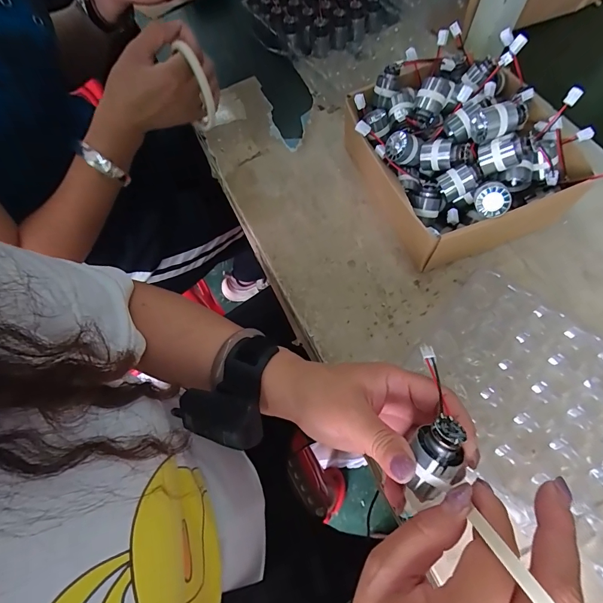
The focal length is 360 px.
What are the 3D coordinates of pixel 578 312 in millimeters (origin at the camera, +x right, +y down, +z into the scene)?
(289, 11, 378)

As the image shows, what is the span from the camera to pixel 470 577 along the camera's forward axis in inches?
6.27

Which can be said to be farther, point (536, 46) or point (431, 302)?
point (536, 46)

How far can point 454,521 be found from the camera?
0.183 metres

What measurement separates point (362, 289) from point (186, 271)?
376mm

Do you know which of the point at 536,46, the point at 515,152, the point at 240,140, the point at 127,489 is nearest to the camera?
the point at 127,489

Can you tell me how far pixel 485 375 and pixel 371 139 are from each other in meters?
0.279

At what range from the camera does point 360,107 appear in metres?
0.399

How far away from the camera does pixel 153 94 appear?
36.0 cm

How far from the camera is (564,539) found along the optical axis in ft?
0.538

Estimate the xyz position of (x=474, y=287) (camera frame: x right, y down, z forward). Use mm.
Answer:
(181, -15, 378)

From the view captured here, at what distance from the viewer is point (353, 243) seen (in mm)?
413

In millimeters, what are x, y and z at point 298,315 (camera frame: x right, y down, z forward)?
(-3, 15, 384)

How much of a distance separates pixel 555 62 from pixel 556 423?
0.668m

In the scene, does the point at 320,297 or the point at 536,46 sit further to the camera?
the point at 536,46

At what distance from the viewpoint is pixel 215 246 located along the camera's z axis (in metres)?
0.672

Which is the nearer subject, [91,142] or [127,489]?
[127,489]

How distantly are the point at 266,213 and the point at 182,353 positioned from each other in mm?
204

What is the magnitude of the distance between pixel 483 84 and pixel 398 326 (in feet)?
0.892

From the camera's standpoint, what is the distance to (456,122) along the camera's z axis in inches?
13.72

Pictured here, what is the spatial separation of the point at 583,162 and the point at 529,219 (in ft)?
0.314

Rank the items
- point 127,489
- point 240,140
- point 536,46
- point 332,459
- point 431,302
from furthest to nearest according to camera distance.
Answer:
1. point 332,459
2. point 536,46
3. point 240,140
4. point 431,302
5. point 127,489

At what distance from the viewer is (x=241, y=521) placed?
35.5 centimetres
